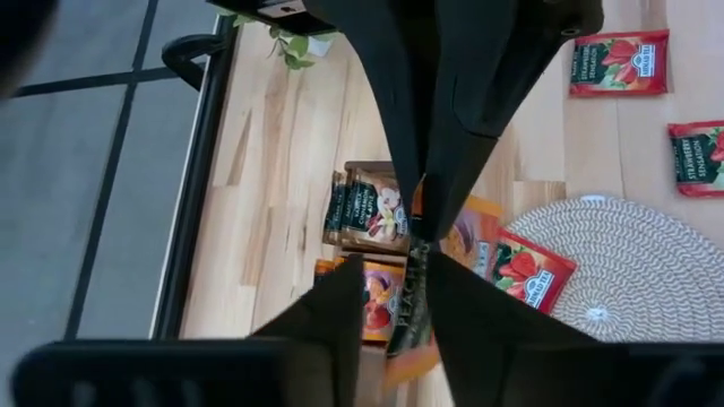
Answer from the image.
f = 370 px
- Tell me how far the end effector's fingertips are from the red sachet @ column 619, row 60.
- That's about 35.0 cm.
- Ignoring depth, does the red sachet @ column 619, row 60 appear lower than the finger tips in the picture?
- No.
